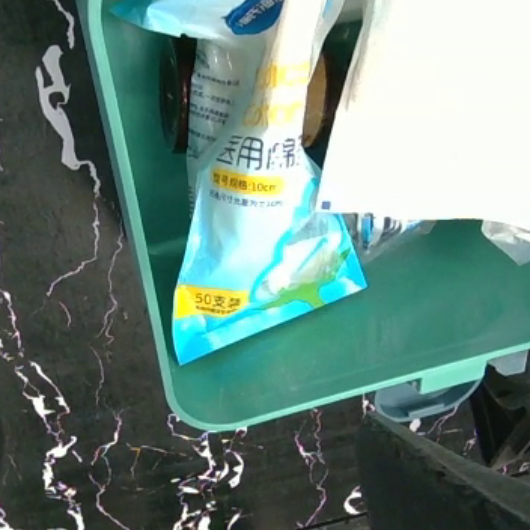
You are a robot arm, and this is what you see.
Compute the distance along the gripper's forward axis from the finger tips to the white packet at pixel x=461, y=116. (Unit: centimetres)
Approximately 10.6 cm.
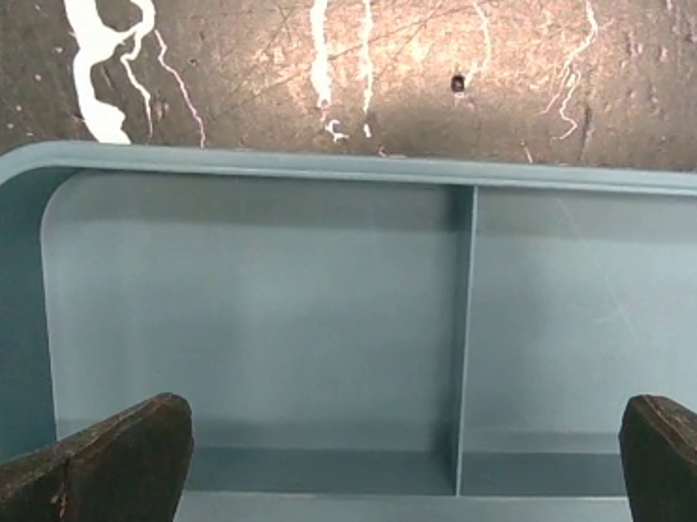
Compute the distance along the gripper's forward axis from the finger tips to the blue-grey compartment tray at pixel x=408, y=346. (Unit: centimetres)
Approximately 3.5 cm.
